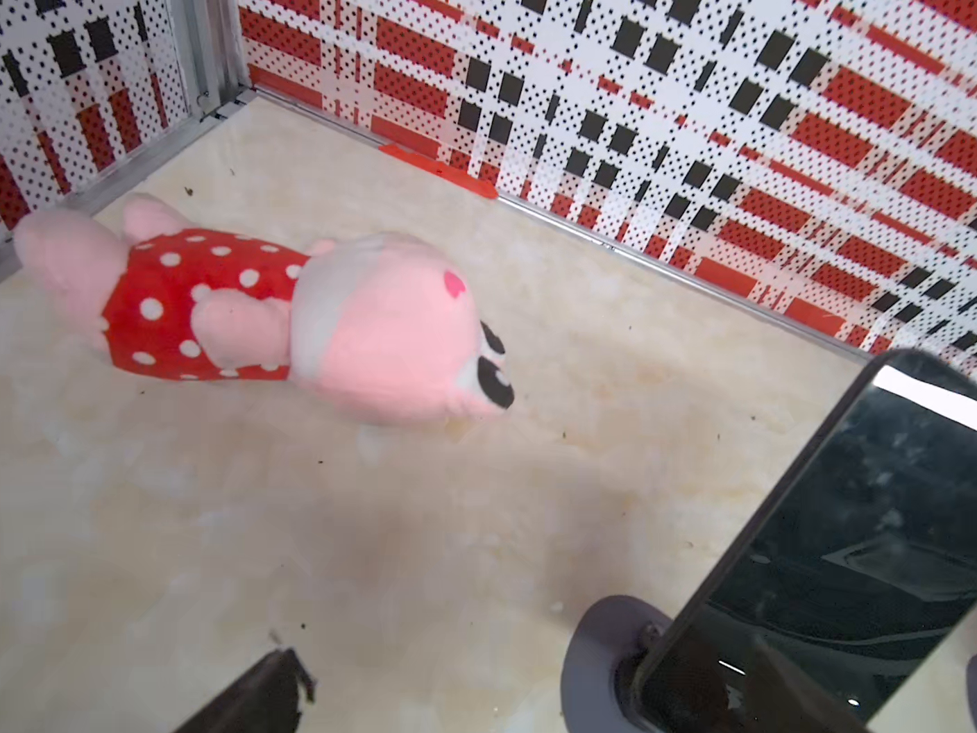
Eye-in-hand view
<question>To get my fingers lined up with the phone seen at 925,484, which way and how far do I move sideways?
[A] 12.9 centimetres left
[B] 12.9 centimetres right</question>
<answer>[B]</answer>
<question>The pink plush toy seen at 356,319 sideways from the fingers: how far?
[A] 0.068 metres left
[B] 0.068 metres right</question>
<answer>[A]</answer>
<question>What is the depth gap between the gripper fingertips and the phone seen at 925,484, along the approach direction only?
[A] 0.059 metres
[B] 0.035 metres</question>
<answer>[A]</answer>
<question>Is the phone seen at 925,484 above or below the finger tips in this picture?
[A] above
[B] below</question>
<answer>[A]</answer>
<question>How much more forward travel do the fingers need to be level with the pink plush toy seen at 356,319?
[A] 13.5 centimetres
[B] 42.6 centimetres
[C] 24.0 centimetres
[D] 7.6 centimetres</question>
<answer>[A]</answer>
